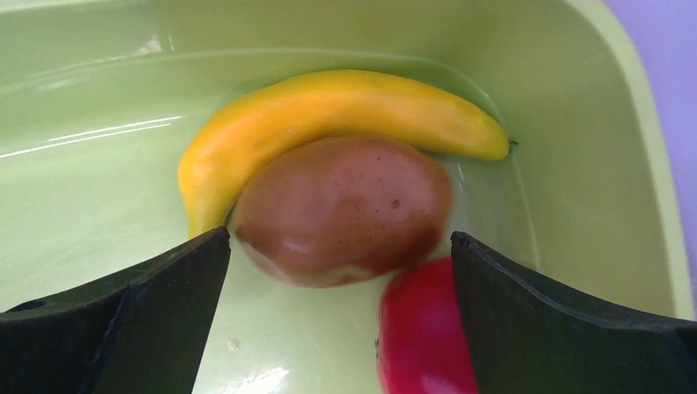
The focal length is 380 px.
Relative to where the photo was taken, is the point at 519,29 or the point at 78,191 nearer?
the point at 519,29

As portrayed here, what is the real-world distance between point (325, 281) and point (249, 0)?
10.3 centimetres

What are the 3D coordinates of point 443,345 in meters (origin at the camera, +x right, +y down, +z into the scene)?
(0.035, 0.055, 0.143)

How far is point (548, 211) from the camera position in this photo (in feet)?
0.594

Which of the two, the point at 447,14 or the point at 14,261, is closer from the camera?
the point at 447,14

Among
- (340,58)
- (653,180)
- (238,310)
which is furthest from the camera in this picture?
(238,310)

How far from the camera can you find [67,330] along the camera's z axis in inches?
2.64

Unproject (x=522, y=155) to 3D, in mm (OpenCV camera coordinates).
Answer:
(85, -20, 185)

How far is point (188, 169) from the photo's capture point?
15.4 cm

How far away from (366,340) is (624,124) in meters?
0.153

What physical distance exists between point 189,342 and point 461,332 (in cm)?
9.4

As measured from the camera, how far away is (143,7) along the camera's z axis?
118 millimetres

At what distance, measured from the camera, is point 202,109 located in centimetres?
17.7

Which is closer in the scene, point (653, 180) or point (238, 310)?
point (653, 180)

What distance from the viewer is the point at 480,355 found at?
11.3cm

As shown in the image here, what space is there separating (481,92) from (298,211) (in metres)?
0.112

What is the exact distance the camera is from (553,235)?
0.598ft

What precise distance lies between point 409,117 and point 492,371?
0.326 feet

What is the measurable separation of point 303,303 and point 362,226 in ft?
0.252

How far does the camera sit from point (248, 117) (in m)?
0.152

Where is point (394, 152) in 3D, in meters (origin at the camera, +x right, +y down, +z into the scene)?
(0.018, -0.017, 0.149)

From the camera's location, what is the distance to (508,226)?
204 mm

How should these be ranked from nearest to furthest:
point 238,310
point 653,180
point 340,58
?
1. point 653,180
2. point 340,58
3. point 238,310
